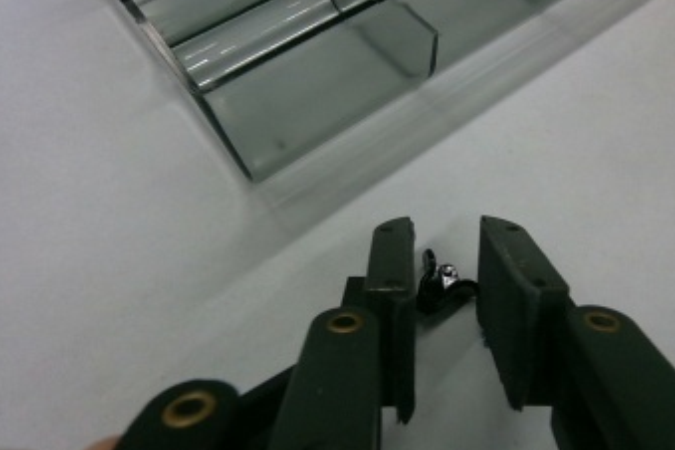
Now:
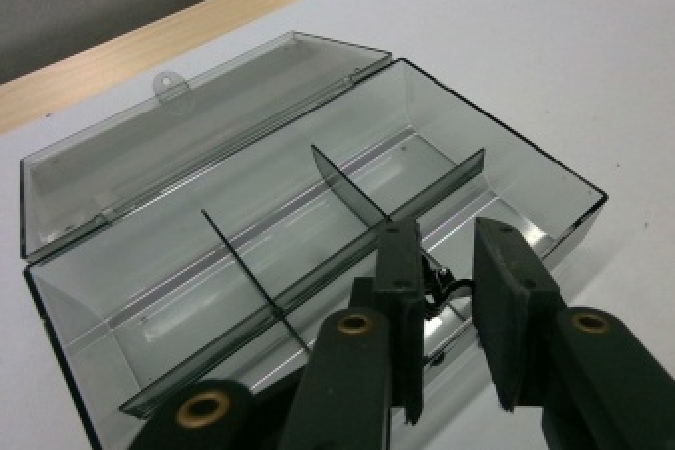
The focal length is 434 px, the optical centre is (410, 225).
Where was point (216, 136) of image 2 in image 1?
out of view
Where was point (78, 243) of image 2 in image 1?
out of view
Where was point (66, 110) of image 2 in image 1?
out of view
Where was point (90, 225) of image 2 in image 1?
out of view
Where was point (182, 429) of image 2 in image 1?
on the gripper
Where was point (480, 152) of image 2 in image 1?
out of view
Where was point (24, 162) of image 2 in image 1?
out of view
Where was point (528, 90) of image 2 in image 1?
out of view
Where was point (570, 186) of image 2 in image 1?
out of view
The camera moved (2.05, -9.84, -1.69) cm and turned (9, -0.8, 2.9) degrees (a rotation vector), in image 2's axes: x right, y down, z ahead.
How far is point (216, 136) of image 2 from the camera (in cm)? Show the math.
Same point in image 1: out of view, so can't triangulate
Depth by eye ≈ 25.3 cm
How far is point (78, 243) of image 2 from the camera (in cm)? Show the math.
Same point in image 1: out of view, so can't triangulate
Depth by eye ≈ 16.8 cm
